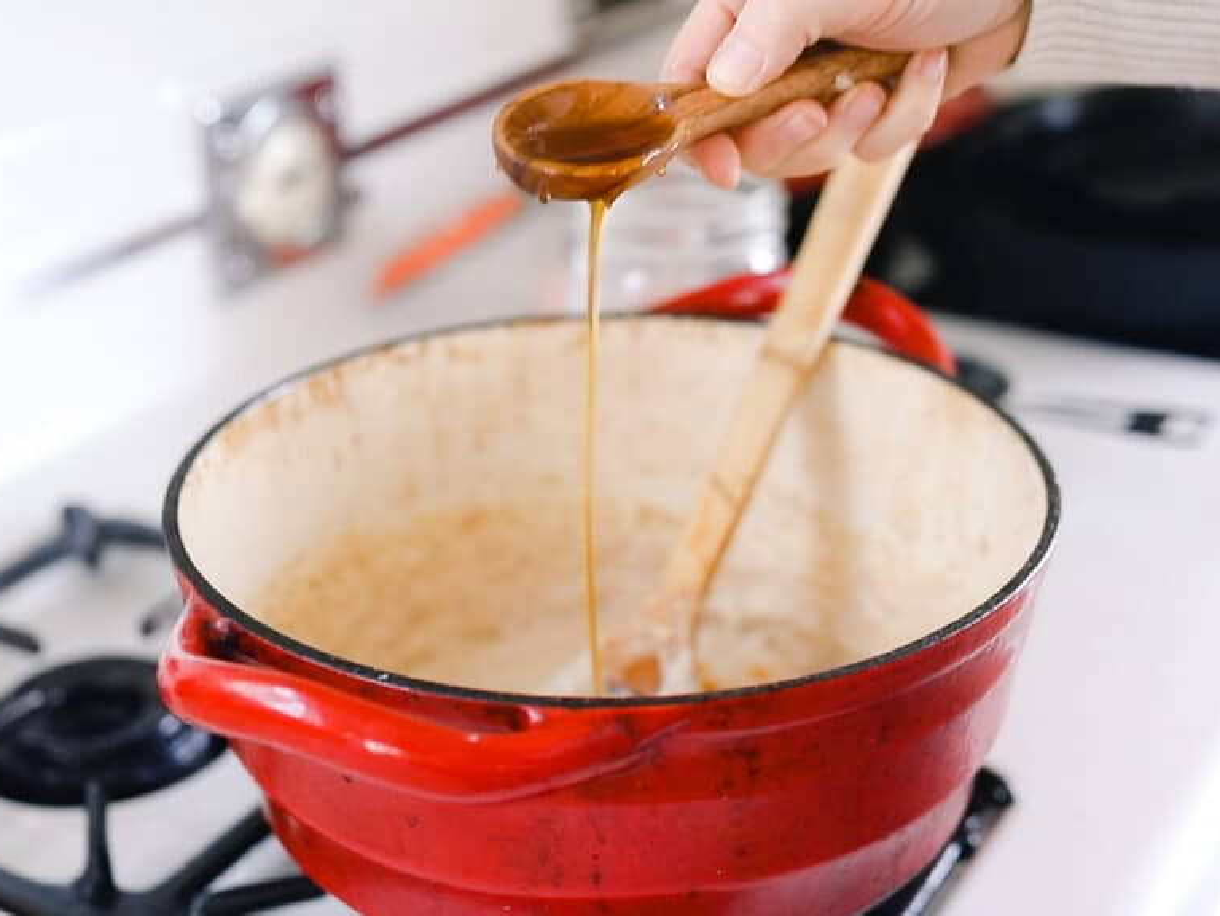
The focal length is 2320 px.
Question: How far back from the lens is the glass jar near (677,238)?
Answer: Depth: 0.952 metres.

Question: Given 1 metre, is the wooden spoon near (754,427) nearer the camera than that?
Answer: Yes

